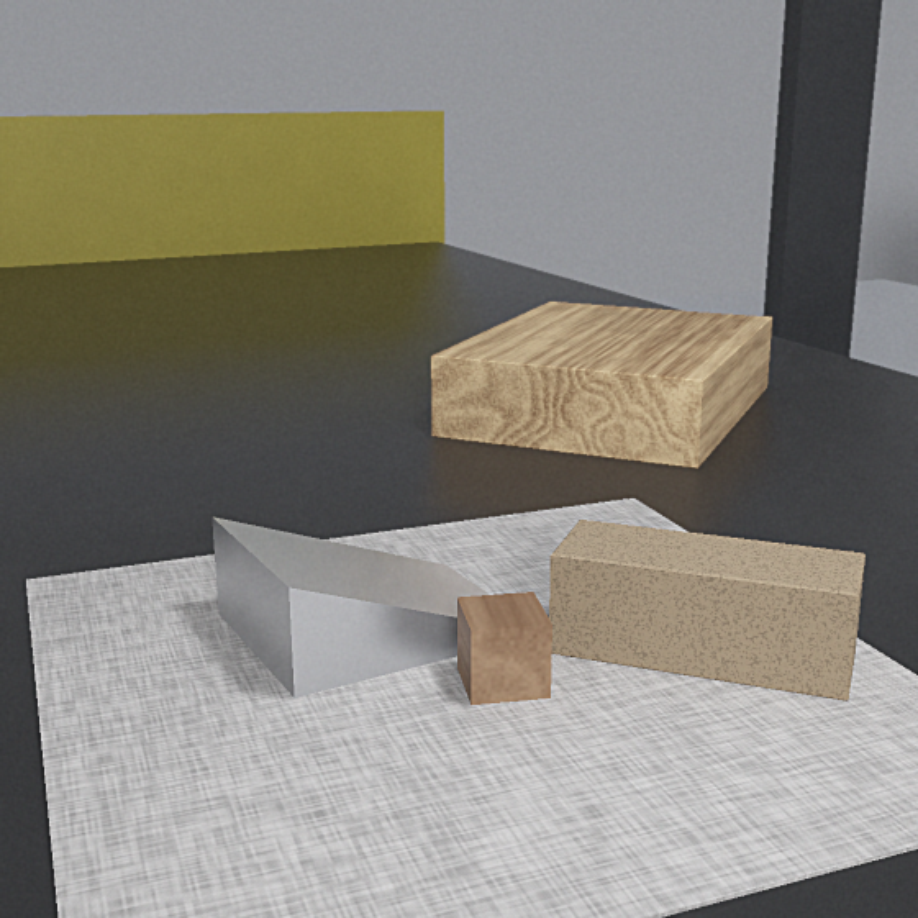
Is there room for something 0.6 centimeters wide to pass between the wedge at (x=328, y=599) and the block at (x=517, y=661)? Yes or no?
yes
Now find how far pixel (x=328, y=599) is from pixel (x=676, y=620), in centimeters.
13.0
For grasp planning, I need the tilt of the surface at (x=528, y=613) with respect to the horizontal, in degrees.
0
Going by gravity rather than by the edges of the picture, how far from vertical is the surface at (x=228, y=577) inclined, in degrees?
0
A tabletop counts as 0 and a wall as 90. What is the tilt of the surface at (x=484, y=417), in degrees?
90
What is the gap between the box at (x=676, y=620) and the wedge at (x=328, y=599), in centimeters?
0.6
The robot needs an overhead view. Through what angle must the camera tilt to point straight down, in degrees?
73
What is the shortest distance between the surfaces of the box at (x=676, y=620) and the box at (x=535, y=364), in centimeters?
22.3
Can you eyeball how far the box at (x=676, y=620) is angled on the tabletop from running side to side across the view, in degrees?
21
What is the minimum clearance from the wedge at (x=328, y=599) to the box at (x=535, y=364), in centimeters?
19.7
